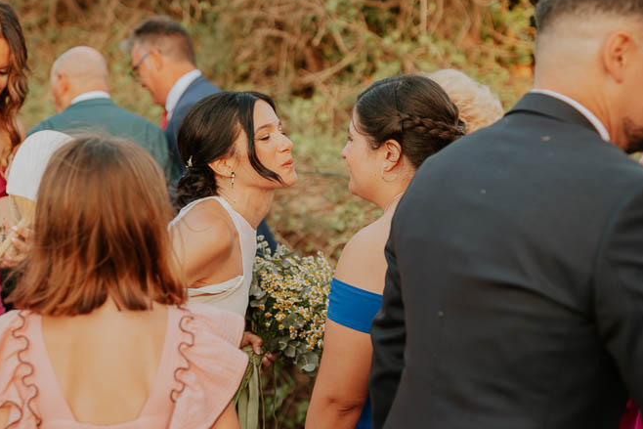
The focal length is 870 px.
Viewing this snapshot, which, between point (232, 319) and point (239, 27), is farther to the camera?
point (239, 27)

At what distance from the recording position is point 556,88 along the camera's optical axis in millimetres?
1875

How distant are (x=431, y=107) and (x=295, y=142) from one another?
4.93 meters

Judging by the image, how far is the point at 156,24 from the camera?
604cm

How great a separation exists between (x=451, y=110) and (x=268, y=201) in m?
0.80

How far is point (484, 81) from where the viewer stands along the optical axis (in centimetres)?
880

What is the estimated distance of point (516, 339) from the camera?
5.72 feet

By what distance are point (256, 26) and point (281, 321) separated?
688 cm

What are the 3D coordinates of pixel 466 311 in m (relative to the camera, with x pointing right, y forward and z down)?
(0.28, 1.80, 0.19)

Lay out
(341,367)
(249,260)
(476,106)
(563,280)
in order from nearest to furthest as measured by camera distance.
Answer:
1. (563,280)
2. (341,367)
3. (249,260)
4. (476,106)

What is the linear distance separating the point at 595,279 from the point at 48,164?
1258 mm

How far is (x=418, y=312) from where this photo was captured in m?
1.90

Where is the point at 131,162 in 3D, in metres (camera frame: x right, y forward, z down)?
(-0.46, 2.08, -0.12)

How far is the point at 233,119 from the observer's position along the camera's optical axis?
3223 millimetres

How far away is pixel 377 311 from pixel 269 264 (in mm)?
996

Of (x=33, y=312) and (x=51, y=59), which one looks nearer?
(x=33, y=312)

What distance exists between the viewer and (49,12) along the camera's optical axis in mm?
11733

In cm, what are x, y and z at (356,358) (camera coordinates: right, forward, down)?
(9, 255, 41)

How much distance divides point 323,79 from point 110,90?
8.84 feet

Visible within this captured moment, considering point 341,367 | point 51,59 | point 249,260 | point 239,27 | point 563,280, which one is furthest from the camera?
point 51,59

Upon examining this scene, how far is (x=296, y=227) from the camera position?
5850 millimetres

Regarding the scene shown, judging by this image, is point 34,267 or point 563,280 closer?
point 563,280

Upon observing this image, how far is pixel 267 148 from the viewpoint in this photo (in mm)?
3206
